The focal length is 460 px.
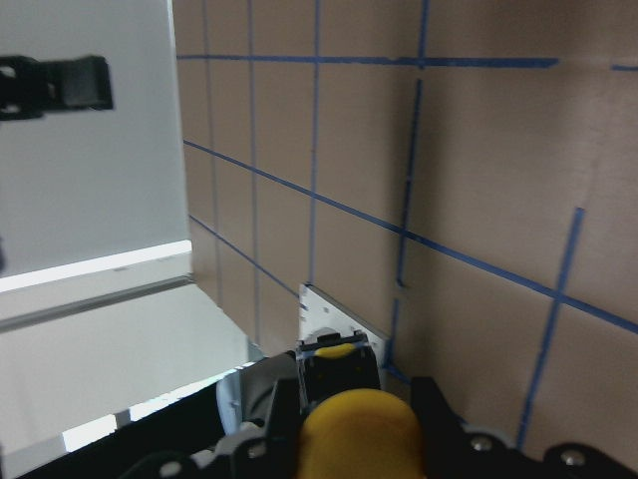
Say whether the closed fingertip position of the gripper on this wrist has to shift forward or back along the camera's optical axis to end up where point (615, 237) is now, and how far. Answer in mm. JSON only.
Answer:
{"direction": "forward", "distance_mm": 288}

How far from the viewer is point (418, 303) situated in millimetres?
698

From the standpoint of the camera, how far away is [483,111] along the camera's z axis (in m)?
0.538

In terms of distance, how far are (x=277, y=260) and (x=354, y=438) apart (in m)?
0.927

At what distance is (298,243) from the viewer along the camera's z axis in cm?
95.4

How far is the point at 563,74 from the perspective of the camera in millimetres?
456

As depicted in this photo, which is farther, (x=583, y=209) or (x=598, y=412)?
(x=598, y=412)

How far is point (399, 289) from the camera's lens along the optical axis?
0.728 meters

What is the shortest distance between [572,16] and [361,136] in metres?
0.341

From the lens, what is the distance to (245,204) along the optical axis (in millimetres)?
1123

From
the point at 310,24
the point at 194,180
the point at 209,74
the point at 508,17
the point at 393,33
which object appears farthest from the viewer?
the point at 194,180

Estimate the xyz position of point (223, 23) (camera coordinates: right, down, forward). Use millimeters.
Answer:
(-212, -478, 1016)

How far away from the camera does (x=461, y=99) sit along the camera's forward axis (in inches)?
22.06

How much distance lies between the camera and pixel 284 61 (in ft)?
2.809

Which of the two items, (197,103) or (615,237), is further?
(197,103)

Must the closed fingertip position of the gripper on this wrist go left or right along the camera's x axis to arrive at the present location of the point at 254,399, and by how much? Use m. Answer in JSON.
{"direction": "left", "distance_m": 0.120}

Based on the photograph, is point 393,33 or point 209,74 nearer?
point 393,33

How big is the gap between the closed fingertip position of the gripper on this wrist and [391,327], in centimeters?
62.0

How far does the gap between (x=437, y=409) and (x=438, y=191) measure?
51.6 centimetres

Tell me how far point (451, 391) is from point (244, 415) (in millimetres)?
327

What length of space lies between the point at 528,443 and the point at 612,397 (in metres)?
0.144

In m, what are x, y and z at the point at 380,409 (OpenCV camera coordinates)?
(0.018, 0.050, 0.137)

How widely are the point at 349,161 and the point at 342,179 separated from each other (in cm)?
3.8

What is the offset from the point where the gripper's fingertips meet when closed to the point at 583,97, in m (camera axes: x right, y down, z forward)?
(0.242, -0.197, 0.284)

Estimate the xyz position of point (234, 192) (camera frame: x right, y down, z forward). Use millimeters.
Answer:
(-215, -123, 1164)

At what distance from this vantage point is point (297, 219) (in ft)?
3.072

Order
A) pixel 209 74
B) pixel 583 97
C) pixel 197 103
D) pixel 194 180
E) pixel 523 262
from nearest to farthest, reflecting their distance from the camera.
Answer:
pixel 583 97 → pixel 523 262 → pixel 209 74 → pixel 197 103 → pixel 194 180
